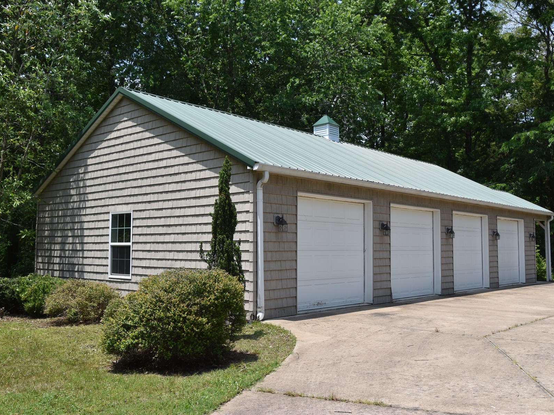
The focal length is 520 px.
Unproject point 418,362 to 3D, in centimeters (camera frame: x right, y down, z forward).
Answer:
(162, 179, 600)

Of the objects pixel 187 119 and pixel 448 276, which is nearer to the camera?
pixel 187 119

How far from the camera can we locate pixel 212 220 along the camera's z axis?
8.77 meters

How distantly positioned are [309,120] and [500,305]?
14.5 meters

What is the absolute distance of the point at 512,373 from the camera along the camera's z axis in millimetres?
5458

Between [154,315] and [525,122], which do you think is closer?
[154,315]

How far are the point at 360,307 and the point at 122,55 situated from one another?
57.8ft

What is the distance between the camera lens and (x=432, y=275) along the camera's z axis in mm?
13601

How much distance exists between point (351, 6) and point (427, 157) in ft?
32.3

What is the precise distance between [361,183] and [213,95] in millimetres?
16932

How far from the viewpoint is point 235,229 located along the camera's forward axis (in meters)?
9.23

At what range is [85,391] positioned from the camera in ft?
17.0

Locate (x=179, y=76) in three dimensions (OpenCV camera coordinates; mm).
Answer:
(-4478, -6039, 24043)

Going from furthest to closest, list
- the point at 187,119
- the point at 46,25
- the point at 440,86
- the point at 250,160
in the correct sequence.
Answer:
the point at 440,86 → the point at 46,25 → the point at 187,119 → the point at 250,160

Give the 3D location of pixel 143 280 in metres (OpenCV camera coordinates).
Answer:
(-1.72, 0.94, 6.75)

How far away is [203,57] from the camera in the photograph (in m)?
24.7

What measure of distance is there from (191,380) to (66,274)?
8.76 m

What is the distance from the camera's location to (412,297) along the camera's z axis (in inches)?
504

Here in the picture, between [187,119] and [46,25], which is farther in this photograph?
[46,25]

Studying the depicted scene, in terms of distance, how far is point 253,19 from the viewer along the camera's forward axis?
2380 centimetres

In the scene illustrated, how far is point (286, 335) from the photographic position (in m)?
7.54

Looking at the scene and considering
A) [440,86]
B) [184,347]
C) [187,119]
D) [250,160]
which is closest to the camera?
[184,347]

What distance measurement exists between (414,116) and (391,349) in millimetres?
22752
